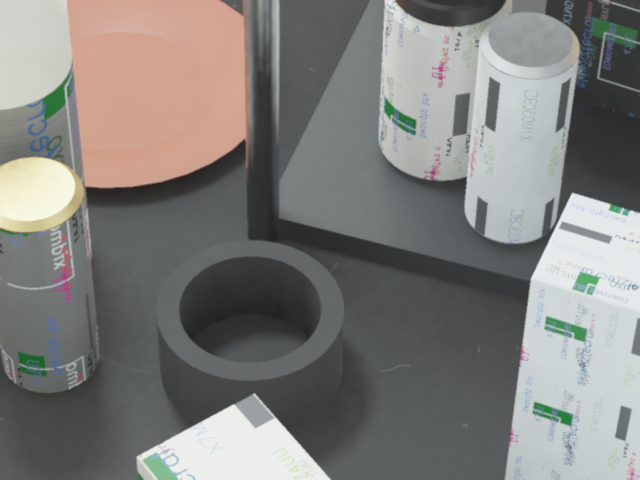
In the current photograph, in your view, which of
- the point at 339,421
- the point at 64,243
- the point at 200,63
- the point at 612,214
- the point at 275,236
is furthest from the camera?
the point at 200,63

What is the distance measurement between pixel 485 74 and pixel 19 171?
0.825 ft

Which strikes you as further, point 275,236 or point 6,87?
point 275,236

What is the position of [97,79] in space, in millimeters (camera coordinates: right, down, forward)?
(-139, -101, 1268)

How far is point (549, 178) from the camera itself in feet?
3.68

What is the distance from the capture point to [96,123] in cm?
124.0

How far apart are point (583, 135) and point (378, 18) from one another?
0.531 ft

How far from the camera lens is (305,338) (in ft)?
3.70

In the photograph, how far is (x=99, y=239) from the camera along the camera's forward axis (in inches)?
46.36

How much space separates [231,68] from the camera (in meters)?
1.27

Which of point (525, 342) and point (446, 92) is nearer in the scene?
point (525, 342)

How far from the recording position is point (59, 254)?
1019 mm

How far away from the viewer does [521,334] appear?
1131 millimetres

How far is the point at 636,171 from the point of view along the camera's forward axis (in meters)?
1.20

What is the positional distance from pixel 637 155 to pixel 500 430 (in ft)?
0.71

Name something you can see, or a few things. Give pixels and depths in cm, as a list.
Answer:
- plate (156,87): 126.3 cm

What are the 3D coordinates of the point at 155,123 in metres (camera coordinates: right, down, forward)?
(-0.101, -0.071, 1.240)

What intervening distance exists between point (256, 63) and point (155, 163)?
15.4 centimetres
